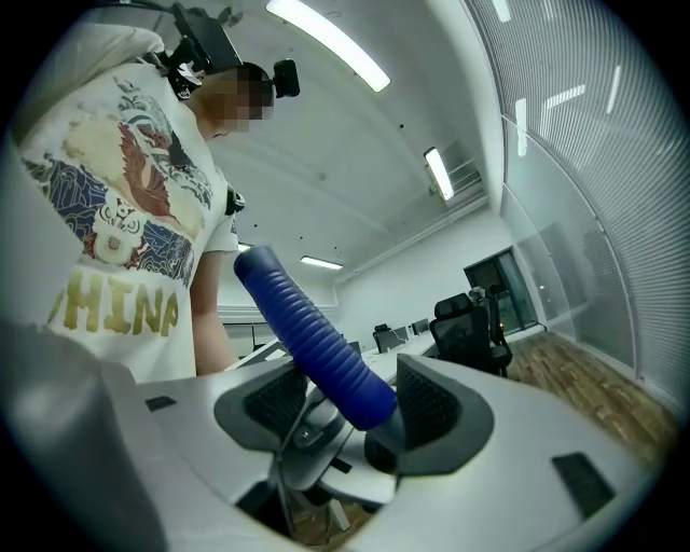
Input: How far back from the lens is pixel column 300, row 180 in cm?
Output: Approximately 247 centimetres.
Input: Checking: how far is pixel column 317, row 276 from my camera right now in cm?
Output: Approximately 541 centimetres.
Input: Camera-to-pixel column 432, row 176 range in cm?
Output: Approximately 292 centimetres.
